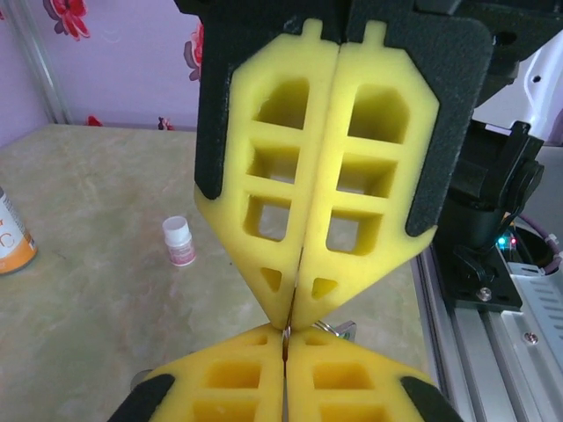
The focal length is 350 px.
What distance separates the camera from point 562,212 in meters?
0.466

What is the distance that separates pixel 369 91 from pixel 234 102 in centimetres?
2.6

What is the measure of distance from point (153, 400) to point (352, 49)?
7.0 centimetres

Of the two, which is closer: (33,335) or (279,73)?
(279,73)

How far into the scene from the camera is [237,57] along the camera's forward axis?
0.066m

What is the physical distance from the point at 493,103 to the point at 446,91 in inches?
11.57

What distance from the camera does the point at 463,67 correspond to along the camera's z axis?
6.0 cm

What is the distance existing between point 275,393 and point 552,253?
0.452m

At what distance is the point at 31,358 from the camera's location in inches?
11.64

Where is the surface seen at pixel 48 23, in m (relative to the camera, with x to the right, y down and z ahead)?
(-0.452, -0.364, 0.666)

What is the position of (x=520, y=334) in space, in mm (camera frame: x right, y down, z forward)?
(214, 111, 307)

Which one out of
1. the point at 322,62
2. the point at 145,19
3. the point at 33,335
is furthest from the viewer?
the point at 145,19

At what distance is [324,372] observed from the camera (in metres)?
0.072

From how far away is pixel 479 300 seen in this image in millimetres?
327

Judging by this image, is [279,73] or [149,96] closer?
[279,73]

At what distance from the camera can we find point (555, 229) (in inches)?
17.22

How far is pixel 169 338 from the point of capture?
310 mm
